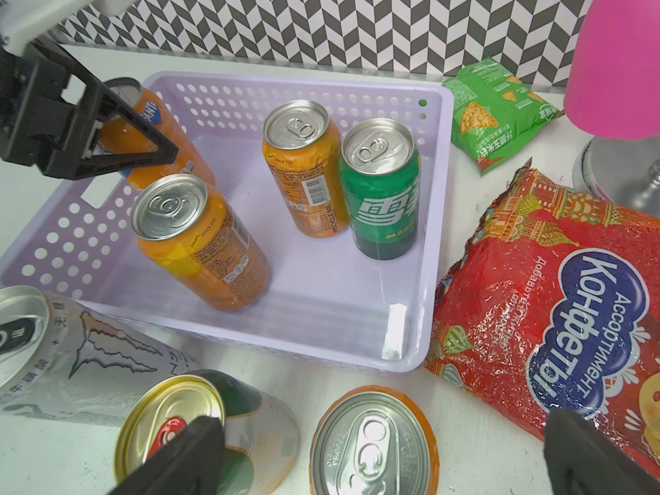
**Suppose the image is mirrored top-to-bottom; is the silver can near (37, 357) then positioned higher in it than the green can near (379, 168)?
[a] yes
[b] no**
a

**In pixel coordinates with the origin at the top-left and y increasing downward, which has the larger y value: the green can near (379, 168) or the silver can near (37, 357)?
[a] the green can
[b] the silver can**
b

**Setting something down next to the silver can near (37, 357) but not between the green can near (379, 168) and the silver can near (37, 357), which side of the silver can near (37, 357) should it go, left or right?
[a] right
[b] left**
b

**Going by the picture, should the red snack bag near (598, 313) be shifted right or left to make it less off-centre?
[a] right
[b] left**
b

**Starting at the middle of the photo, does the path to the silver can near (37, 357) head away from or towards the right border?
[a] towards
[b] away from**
b

